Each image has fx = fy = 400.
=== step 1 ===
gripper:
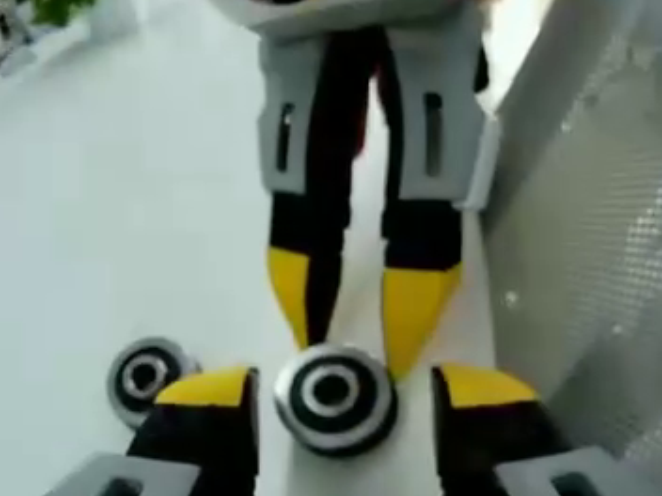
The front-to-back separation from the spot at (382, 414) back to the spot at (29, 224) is twelve centimetres.
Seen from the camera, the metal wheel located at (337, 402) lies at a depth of thirteen centimetres.
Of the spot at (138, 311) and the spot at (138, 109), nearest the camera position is the spot at (138, 311).
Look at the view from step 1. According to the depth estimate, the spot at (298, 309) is fifteen centimetres from the camera.
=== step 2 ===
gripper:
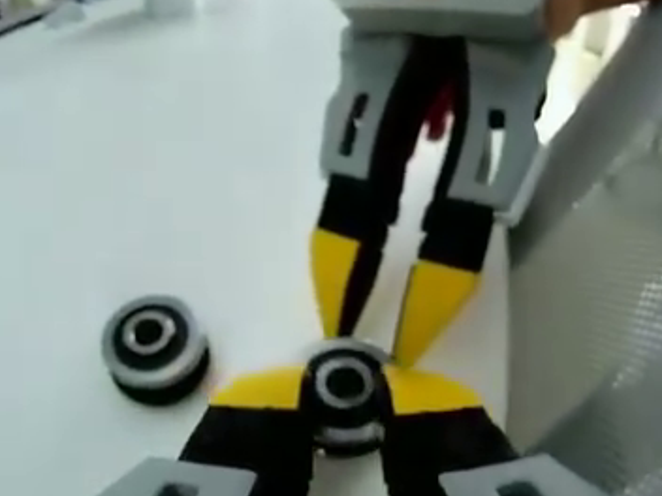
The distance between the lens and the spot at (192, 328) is fourteen centimetres.
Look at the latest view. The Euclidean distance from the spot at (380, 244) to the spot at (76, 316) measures fourteen centimetres.
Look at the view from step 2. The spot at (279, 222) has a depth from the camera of twenty-two centimetres.
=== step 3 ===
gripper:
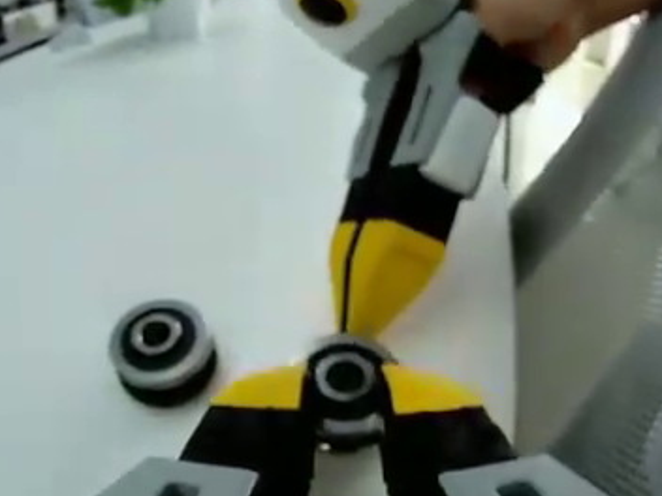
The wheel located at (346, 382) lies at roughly thirteen centimetres from the camera.
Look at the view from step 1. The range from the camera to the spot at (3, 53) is one hundred fifty-five centimetres.
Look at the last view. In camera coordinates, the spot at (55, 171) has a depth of twenty-seven centimetres.
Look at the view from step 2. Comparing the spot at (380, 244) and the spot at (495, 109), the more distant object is the spot at (380, 244).
